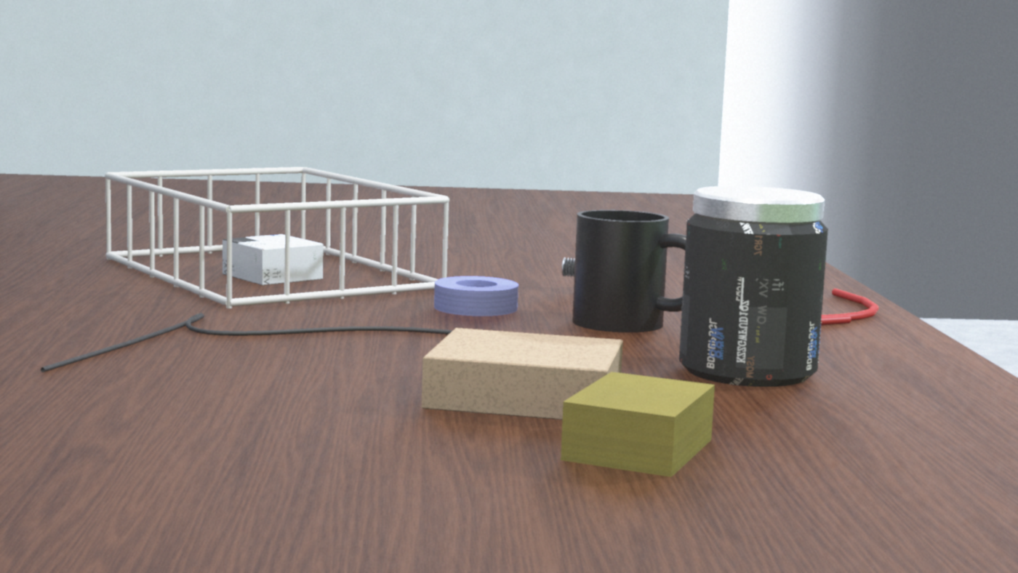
What's the depth to the block at <638, 423> (m)? A rough figure will do. Number only. -> 0.72
how about the spot at pixel <640, 226>, is it farther than 3 metres from the camera -> no
From where this photo was taken, how far away is the spot at pixel <315, 324> (m)? A rough figure will do. Number only. -> 1.04
How far does the camera sit from the mug at <622, 270> (m)? A rough figure will do. Number only. -> 1.05
What's the range from the camera to the box at <513, 371> (m)? A rough figure will do. Number only. -> 0.81
